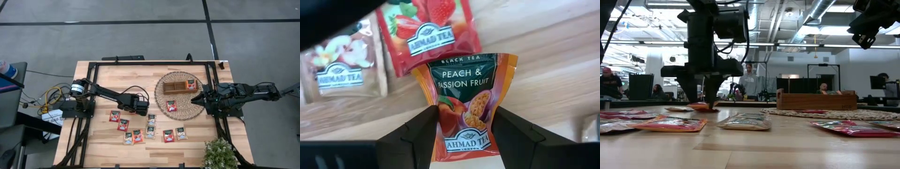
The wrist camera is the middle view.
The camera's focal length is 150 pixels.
[INFO] the spot at pixel 430,21 camera distance: 107 mm
[INFO] the spot at pixel 411,85 camera distance: 119 mm
[INFO] the red strawberry sachet at 427,32 camera distance: 109 mm
